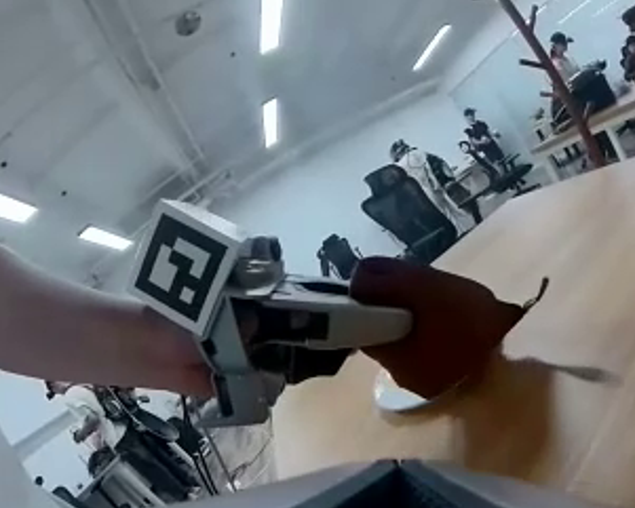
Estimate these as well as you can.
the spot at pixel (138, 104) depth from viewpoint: 3.11 meters.
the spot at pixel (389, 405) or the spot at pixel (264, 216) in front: The spot at pixel (389, 405).
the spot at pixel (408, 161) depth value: 3.02 meters.
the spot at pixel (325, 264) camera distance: 4.81 meters.
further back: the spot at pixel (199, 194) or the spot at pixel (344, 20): The spot at pixel (199, 194).
